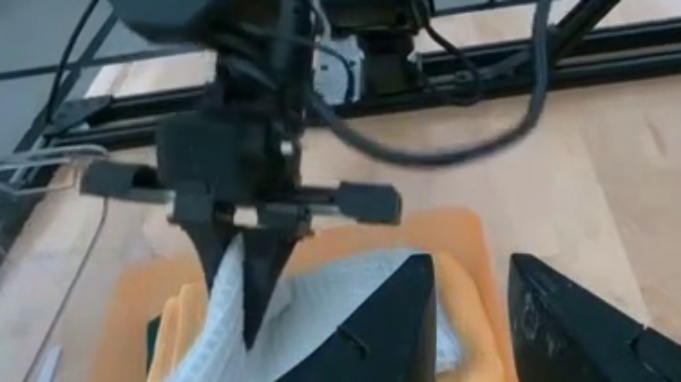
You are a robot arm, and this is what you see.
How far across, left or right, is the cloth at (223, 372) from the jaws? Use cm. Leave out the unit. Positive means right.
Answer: -11.0
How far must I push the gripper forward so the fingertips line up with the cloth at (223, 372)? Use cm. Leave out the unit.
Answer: 15.5
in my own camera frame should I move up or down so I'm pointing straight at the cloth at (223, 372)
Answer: down
